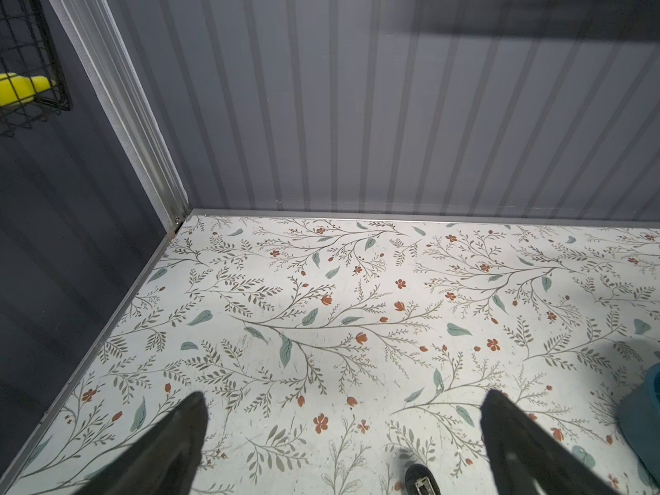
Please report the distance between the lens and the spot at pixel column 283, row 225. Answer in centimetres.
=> About 52.8 cm.
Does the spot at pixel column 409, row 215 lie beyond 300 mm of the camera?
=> Yes.
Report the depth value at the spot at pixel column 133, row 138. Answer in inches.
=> Somewhere near 18.7 in.
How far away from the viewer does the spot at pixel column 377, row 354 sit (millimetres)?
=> About 350 mm.
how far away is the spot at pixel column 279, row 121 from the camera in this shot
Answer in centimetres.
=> Looks like 47.3 cm.
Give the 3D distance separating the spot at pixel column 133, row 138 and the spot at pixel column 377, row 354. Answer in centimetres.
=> ~49.8 cm
